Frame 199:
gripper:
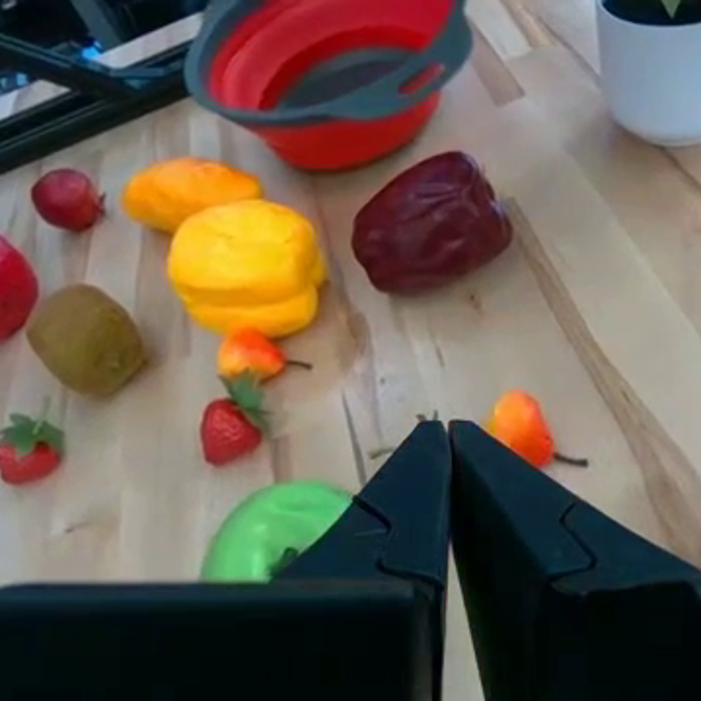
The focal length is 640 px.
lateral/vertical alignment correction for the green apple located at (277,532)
Move the gripper 0.055 meters to the left and 0.088 meters down.
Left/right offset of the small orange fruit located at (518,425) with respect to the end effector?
From here, 0.041 meters to the right.
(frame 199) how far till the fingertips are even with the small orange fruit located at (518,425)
Looks like 0.147 meters.
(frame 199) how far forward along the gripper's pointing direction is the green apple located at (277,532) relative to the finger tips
About 0.096 meters, forward only.
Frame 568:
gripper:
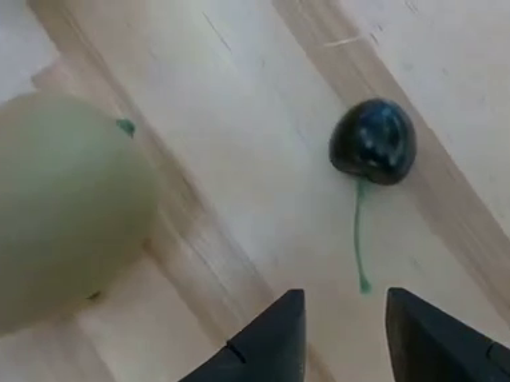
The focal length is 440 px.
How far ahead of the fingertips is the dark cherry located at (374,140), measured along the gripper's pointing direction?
0.029 meters along the approach axis.
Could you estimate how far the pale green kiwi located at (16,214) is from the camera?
It's roughly 0.097 meters from the lens.
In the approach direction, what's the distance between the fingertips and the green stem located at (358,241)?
It's 0.035 meters.
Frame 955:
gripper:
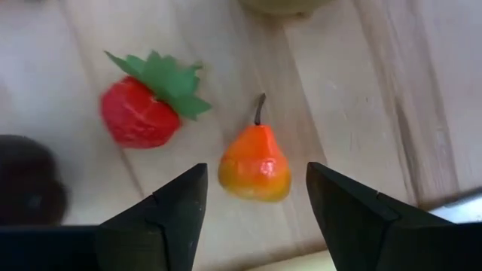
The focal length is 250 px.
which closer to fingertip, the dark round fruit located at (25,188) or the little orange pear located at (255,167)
The little orange pear sits closer.
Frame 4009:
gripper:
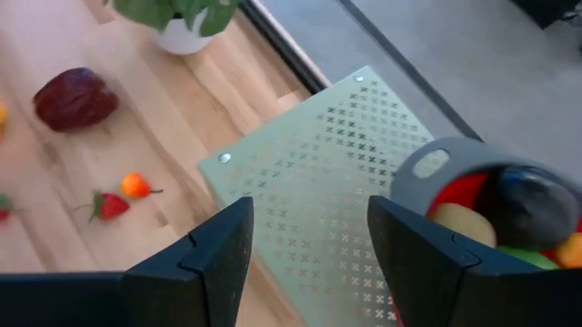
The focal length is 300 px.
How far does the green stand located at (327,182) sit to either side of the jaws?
That's 0.024 meters to the right.
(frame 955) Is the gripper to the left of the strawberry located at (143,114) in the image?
no
